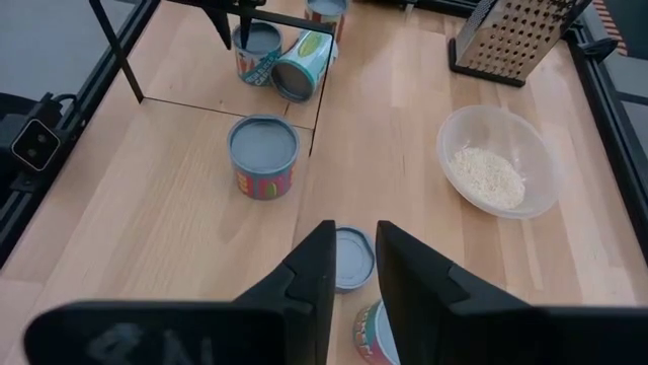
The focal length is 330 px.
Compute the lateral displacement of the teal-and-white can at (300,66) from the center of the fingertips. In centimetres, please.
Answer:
My estimate is 3.9 cm to the left.
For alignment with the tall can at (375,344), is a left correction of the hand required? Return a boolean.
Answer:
False
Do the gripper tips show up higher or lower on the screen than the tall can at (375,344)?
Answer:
The gripper tips are higher in the 2D image.
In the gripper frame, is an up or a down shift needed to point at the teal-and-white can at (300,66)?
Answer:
Move the gripper up.
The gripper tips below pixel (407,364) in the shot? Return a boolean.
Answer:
False.
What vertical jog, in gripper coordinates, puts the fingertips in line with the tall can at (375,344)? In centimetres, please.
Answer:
Shift 16.0 cm down.
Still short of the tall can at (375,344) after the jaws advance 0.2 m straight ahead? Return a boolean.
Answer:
False
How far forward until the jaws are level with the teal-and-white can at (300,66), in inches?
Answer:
Approximately 13.1 in.
